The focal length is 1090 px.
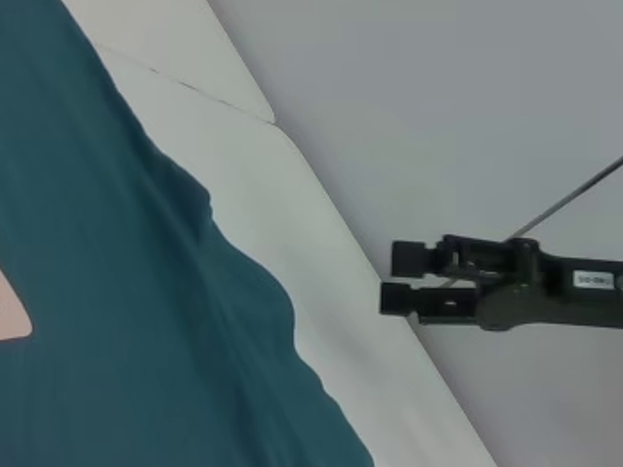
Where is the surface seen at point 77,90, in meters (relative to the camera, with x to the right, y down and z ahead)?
(-0.124, -0.076, 0.580)

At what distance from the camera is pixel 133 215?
54.5cm

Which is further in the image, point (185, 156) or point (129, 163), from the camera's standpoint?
point (185, 156)

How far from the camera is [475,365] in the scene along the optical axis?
2.869 feet

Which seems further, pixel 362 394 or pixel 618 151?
pixel 618 151

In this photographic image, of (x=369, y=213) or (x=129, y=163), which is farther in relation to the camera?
(x=369, y=213)

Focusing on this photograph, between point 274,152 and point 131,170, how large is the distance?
0.936 feet

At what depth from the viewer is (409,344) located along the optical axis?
0.847 metres

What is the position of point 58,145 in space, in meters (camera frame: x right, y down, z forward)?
(-0.120, -0.042, 0.521)

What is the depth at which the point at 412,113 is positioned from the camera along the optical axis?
90.3 centimetres

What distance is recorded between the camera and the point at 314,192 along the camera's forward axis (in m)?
0.886

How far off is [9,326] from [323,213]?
48.7cm

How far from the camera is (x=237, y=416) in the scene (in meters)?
0.508

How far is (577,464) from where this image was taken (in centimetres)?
84.5

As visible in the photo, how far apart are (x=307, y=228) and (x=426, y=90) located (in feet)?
0.589

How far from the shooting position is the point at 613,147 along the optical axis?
0.842 metres

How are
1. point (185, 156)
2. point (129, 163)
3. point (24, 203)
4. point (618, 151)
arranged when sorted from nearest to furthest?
point (24, 203), point (129, 163), point (185, 156), point (618, 151)

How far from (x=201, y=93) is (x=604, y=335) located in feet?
1.173

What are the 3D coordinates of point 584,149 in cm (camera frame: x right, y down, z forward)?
(21.4, -6.6, 85.0)

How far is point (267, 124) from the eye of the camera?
0.890 metres

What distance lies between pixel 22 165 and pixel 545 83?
50.2 centimetres

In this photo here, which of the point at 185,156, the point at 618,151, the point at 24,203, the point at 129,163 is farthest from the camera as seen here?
the point at 618,151

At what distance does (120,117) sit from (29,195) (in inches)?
5.56
